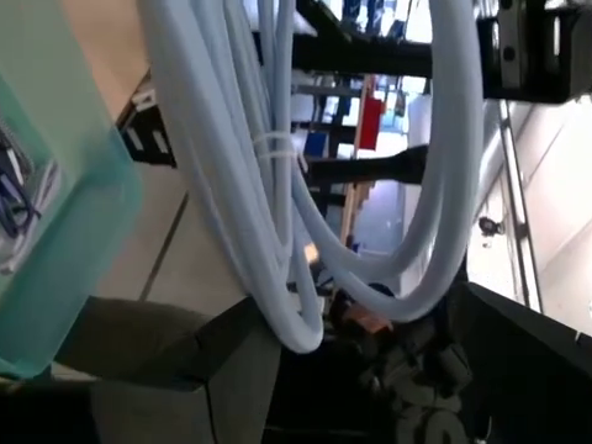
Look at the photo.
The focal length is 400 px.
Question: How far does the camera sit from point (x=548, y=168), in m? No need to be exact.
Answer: ~3.48 m

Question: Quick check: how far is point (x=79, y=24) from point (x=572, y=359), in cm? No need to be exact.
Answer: ~45 cm

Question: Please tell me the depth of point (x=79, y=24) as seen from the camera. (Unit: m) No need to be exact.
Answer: ~0.38 m

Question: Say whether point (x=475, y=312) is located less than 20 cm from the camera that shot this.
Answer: Yes

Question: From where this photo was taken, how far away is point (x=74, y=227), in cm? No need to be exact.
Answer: ~38 cm

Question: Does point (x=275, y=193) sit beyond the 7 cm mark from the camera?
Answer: Yes

